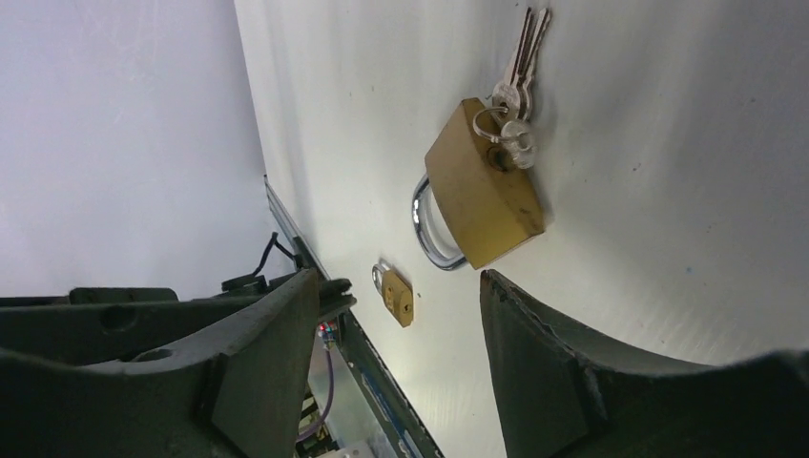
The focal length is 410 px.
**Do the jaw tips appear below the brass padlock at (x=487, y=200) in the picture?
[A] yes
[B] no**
A

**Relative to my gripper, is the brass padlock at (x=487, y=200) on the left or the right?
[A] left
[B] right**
B

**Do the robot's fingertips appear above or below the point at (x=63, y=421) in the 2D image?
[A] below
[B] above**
B

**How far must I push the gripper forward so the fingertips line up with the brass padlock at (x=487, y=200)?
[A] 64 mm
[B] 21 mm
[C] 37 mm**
C

